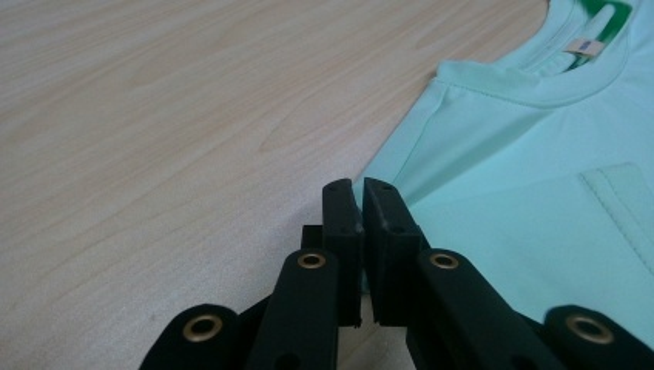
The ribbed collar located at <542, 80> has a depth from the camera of 16 cm.
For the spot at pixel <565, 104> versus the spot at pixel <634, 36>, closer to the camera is the spot at pixel <565, 104>.
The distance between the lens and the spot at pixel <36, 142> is 13 cm.
